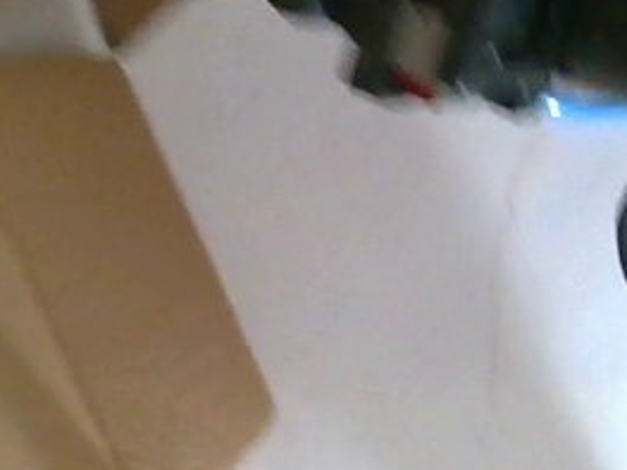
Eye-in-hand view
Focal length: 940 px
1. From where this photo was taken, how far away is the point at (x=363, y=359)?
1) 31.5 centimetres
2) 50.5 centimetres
1
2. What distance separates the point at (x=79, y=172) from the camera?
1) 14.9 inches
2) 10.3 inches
2
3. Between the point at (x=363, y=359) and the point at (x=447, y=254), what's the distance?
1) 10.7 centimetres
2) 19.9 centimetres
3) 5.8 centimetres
3
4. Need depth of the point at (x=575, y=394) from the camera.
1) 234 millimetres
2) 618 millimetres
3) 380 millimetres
3
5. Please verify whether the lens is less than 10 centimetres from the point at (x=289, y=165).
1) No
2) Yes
1
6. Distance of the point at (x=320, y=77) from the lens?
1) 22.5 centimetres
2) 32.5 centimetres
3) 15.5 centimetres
2
